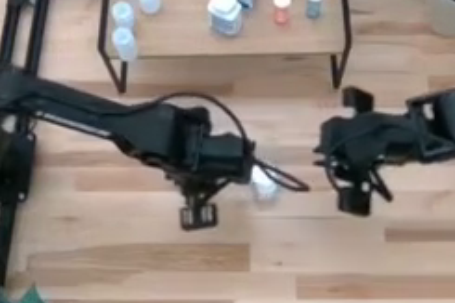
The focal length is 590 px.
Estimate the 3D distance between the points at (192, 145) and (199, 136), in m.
0.02
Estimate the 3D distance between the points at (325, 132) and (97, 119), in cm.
29.8
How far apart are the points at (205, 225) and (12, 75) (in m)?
0.35
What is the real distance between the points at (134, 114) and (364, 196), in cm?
33.5
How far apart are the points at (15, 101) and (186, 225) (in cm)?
32.7
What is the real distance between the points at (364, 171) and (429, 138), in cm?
15.7
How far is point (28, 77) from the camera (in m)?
0.67
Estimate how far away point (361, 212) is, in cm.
80.8
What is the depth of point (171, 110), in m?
0.75
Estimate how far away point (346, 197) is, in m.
0.80
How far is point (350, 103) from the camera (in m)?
0.85
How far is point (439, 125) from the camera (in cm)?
72.1
